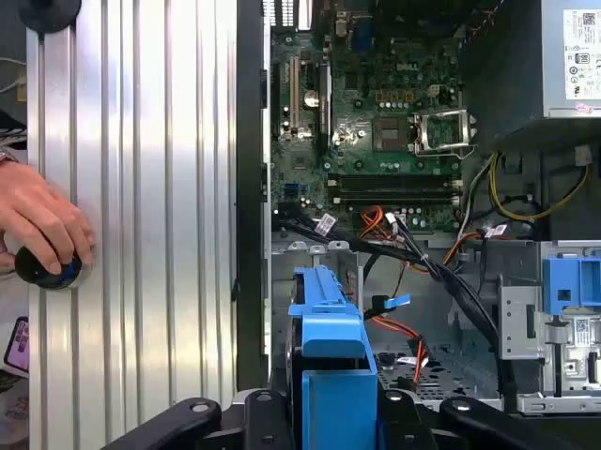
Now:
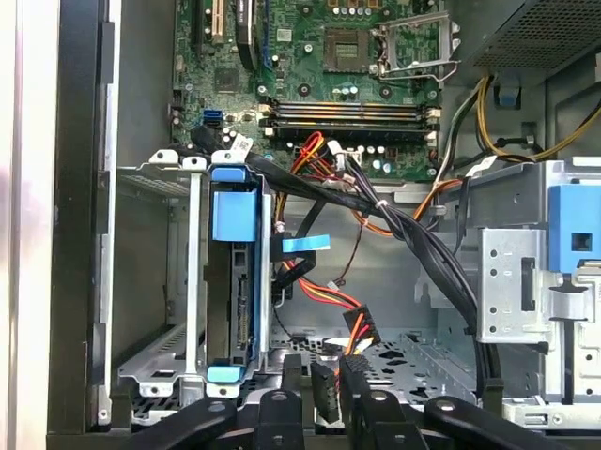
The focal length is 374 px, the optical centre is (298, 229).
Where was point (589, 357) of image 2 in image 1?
[570, 366]
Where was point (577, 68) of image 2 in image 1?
[564, 149]
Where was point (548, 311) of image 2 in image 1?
[544, 338]
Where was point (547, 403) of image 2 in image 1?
[544, 396]
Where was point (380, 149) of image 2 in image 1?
[418, 210]
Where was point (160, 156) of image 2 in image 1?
[294, 245]
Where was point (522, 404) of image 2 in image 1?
[529, 397]
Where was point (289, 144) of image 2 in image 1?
[350, 208]
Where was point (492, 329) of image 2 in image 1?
[508, 350]
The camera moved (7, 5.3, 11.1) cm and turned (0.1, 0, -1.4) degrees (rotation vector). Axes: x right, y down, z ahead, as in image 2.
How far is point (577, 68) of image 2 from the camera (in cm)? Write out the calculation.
In image 1: (564, 149)
Lens distortion: small
Without the rotation = (564, 149) rotated by (-0.1, 0, 1.4) degrees = (566, 156)
Disparity in y = 156 − 68 = 88 px
Pixels from centre = 156 − 229 = -73 px
Depth = (focal length × move down − pixels from centre × move ahead) ÷ disparity = (374 × 5.3 − (-73) × 11.1) ÷ 88 = (1982.2 − (-810.3)) ÷ 88 = 2792.5 ÷ 88 = 31.7 cm
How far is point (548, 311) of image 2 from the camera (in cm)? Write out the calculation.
In image 1: (544, 338)
Lens distortion: small
Without the rotation = (544, 338) rotated by (-0.1, 0, 1.4) degrees = (541, 345)
Disparity in y = 345 − 311 = 34 px
Pixels from centre = 345 − 229 = 116 px
Depth = (focal length × move down − pixels from centre × move ahead) ÷ disparity = (374 × 5.3 − 116 × 11.1) ÷ 34 = (1982.2 − 1287.6) ÷ 34 = 694.6 ÷ 34 = 20.4 cm
